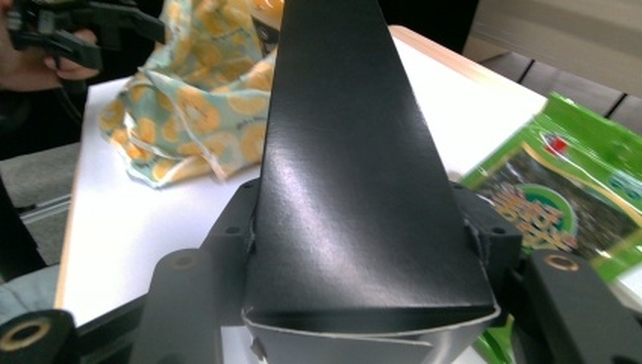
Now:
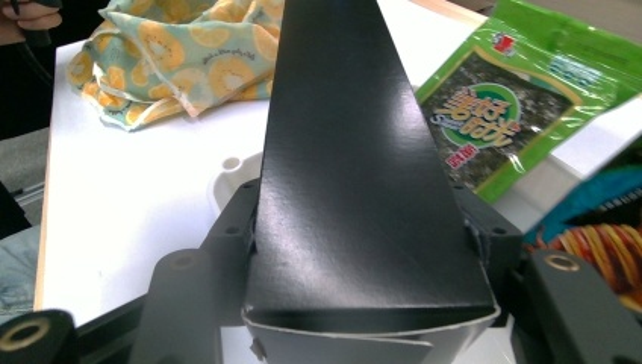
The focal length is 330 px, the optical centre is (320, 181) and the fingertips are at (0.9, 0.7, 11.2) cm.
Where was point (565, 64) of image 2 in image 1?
[629, 182]
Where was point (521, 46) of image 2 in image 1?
[576, 153]
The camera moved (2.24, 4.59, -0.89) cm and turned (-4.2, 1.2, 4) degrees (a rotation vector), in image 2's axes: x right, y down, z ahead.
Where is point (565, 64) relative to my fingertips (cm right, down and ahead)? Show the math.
Match in image 1: (629, 182)
Lens distortion: small
With the camera's turn undone = (629, 182) rotated by (4.2, -1.2, -4) degrees = (616, 137)
Parallax in y = 137 - 64 = 73 px
Pixels from centre = 137 - 181 = -44 px
Depth = (focal length * move down - pixels from centre * move ahead) / parallax = (330 * 4.59 - (-44) * (-0.89)) / 73 = (1514.7 - 39.16) / 73 = 1475.54 / 73 = 20.2 cm
Right of the camera: about 15.2 cm
Down from the camera: about -7.2 cm
From the fingertips = (right, down, depth) - fingertips = (15.2, -7.2, 20.2) - (0.9, 0.7, 11.2) = (14.3, -7.9, 9.0) cm
Between the fingers? no
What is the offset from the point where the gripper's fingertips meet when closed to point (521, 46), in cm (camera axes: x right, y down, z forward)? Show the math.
Match in image 1: (576, 153)
Lens distortion: small
With the camera's turn undone = (576, 153) rotated by (4.2, -1.2, -4) degrees = (564, 112)
Parallax in y = 112 - 46 = 66 px
Pixels from centre = 112 - 181 = -69 px
Depth = (focal length * move down - pixels from centre * move ahead) / parallax = (330 * 4.59 - (-69) * (-0.89)) / 66 = (1514.7 - 61.41) / 66 = 1453.29 / 66 = 22.0 cm
Right of the camera: about 13.6 cm
Down from the camera: about -9.1 cm
From the fingertips = (right, down, depth) - fingertips = (13.6, -9.1, 22.0) - (0.9, 0.7, 11.2) = (12.7, -9.8, 10.8) cm
Between the fingers? no
